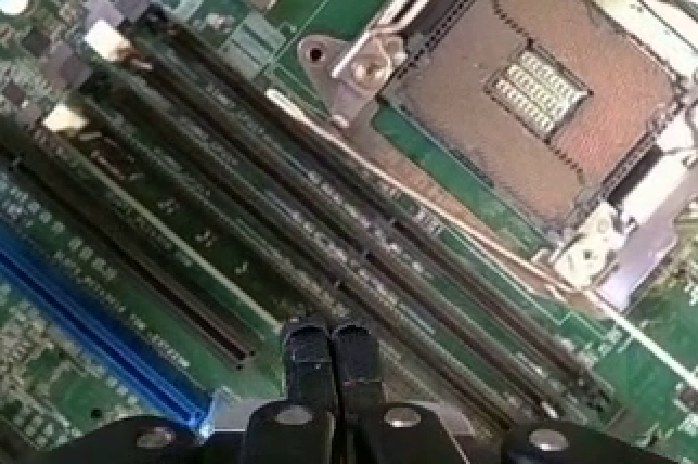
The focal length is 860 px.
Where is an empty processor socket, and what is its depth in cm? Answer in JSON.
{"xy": [538, 92], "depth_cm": 20.7}
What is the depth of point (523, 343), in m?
0.206
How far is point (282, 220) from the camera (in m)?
0.210
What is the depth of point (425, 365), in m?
0.208
